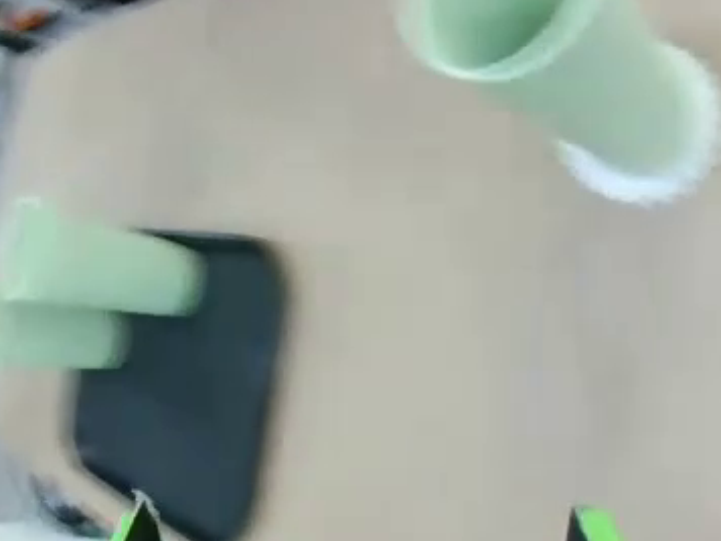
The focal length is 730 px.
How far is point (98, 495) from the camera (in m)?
0.738
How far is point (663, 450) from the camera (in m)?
0.360
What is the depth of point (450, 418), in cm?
45.4
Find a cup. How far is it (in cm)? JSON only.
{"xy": [61, 260], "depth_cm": 54.9}
